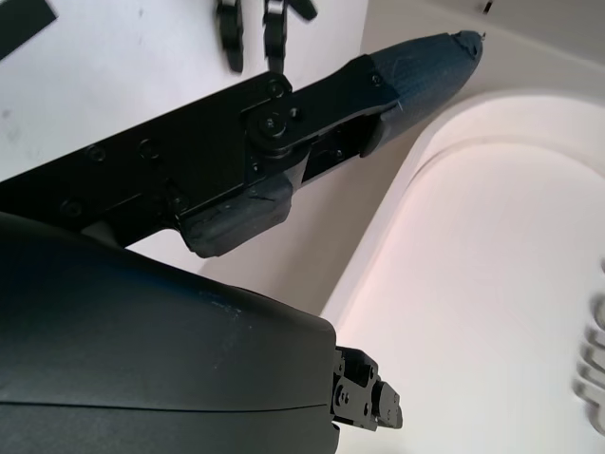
In this image, the depth of the surface at (93, 28) is roughly 33.4 cm.
The range from the camera to the surface at (69, 109) is 35.6 cm.
From the look of it, the surface at (560, 239) is 90.6 cm from the camera.
The image puts the surface at (468, 158) at a depth of 99.8 cm.
A straight line from the surface at (223, 76) to the surface at (229, 76) would be 1.3 cm long.
Looking at the surface at (229, 76) and the surface at (472, 161), what sits nearer the lens is the surface at (229, 76).
The distance from the camera to the surface at (223, 76) comes out to 52.5 cm.
